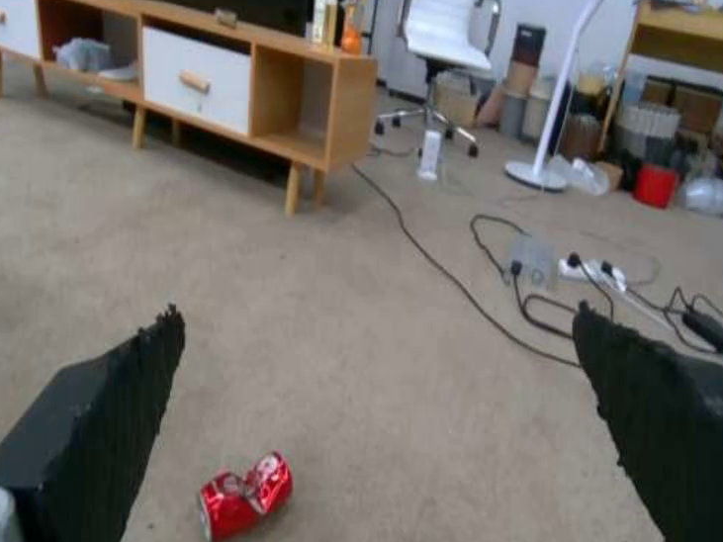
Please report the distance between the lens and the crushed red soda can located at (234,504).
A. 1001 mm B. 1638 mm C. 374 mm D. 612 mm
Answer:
D
